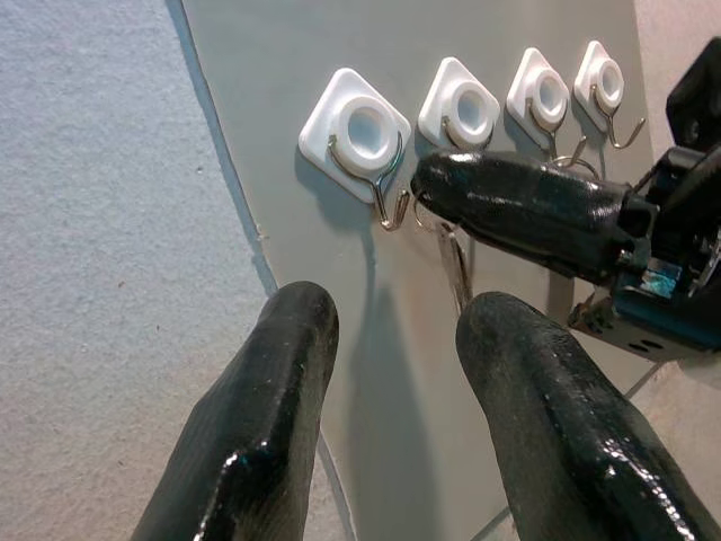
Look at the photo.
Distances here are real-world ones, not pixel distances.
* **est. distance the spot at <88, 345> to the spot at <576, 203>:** 0.15 m
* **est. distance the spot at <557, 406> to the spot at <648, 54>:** 0.33 m
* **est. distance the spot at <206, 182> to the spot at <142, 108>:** 0.03 m
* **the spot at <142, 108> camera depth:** 0.14 m
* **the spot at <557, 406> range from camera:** 0.06 m
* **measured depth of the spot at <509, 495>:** 0.08 m
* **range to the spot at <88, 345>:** 0.14 m
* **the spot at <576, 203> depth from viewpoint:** 0.13 m
